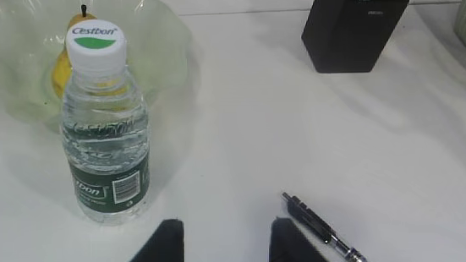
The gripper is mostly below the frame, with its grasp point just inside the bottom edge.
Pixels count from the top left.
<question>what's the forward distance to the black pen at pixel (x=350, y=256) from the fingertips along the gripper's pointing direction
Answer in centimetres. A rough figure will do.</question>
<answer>19</answer>
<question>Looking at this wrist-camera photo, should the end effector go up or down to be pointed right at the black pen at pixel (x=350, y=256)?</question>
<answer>down</answer>
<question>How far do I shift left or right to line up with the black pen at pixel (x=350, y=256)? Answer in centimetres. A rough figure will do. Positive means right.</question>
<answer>+11</answer>
